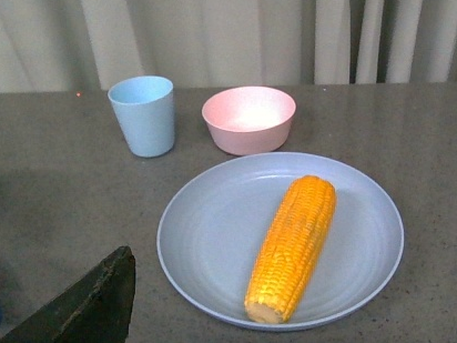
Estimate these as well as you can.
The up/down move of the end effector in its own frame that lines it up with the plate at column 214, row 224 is 0.205 meters down.
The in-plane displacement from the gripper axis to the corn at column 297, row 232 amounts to 0.006 meters right and 0.168 meters down.
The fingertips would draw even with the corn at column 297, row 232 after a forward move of 0.211 meters.
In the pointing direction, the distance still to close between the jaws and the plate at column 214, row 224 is 0.267 meters.
